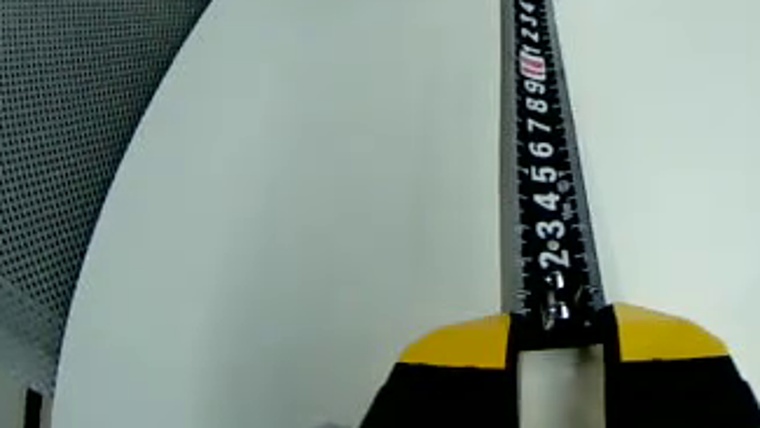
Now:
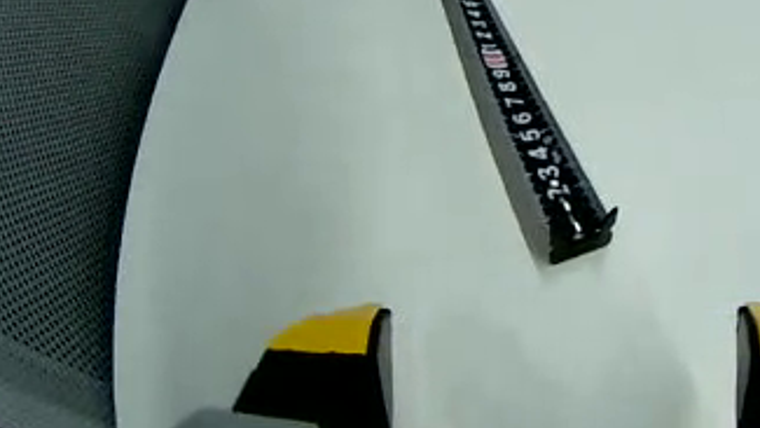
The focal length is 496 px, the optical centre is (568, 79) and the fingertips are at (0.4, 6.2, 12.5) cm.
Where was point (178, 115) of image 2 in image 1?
[203, 70]
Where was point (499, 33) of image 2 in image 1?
[547, 33]
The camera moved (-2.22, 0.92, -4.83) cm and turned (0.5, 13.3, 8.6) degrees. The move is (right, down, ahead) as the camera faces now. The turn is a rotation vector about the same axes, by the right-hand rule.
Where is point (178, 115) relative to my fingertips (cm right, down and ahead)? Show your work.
Match in image 1: (203, 70)
Lens distortion: noticeable, but triangulation still works here
With the camera's turn undone = (203, 70) rotated by (-0.5, -13.3, -8.6) degrees = (-11, 151)
Shift in x = -11 − 178 = -189 px
Pixels from centre = -11 − 568 = -579 px
Depth = (focal length × move right − pixels from centre × move ahead) / shift = (496 × (-2.22) − (-579) × (-4.83)) / (-189) = (-1101.12 − 2796.57) / (-189) = -3897.69 / (-189) = 20.6 cm
Right of the camera ≈ -21.0 cm
Down from the camera ≈ 2.0 cm
Offset = (right, down, depth) − fingertips = (-21.0, 2.0, 20.6) − (0.4, 6.2, 12.5) = (-21.4, -4.2, 8.1) cm
Would the fingertips close on that exact spot? no
